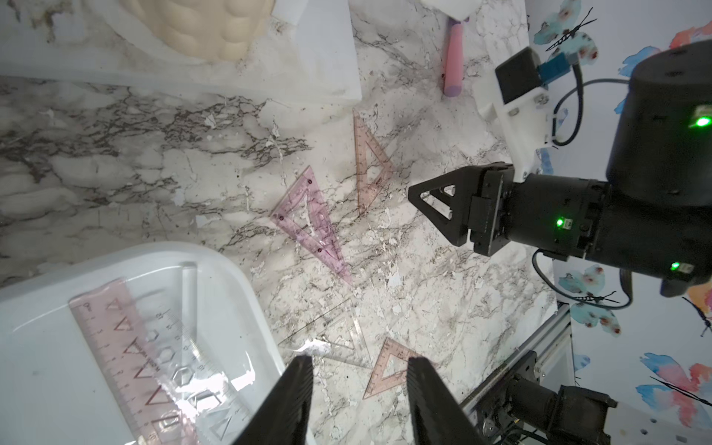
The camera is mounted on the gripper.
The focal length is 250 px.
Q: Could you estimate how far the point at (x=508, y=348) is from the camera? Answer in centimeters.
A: Roughly 47.3 centimeters.
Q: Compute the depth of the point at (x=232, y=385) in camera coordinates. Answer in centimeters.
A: It's roughly 21.7 centimeters from the lens.
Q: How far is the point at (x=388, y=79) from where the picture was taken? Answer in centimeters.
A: That's 32.6 centimeters.
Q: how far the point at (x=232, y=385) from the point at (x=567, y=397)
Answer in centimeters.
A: I get 46.2 centimeters.
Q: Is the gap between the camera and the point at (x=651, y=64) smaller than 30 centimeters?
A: yes
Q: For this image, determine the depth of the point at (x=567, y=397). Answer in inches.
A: Approximately 14.6 inches.
